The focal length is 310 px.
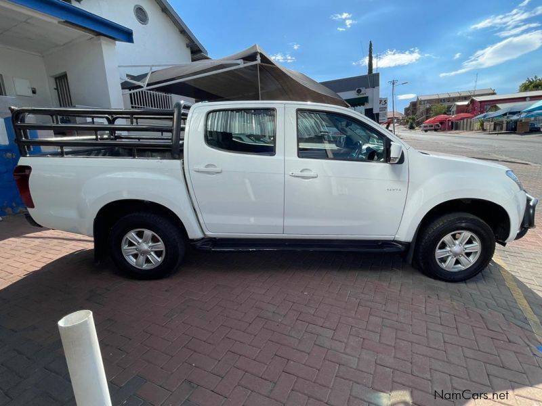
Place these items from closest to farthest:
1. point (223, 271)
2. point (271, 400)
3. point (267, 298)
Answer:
point (271, 400) < point (267, 298) < point (223, 271)

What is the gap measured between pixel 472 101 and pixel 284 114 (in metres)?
80.4

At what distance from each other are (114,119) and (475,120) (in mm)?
60611

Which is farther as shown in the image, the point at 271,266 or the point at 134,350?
the point at 271,266

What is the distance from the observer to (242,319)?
2.84 meters

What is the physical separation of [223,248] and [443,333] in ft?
7.27

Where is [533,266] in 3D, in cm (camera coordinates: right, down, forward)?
(324, 79, 388)

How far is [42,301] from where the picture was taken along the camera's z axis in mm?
3172

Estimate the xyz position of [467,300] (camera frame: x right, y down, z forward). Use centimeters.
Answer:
(195, 97, 312)

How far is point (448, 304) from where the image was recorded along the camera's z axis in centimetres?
305

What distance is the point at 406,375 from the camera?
2213mm

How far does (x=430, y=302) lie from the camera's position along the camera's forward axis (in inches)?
121

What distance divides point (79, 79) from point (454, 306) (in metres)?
10.5

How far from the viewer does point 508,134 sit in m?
36.7

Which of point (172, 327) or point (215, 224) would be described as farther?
point (215, 224)

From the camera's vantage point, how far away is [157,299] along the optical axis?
10.4 feet

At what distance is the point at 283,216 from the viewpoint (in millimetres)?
3373

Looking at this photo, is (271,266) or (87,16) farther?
(87,16)

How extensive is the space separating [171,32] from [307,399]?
51.5 feet

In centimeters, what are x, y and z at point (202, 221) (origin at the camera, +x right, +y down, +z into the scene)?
(-75, 20, 343)

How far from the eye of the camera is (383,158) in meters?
3.27

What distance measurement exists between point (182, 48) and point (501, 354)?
1634 centimetres

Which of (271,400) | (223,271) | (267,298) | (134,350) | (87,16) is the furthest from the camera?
(87,16)
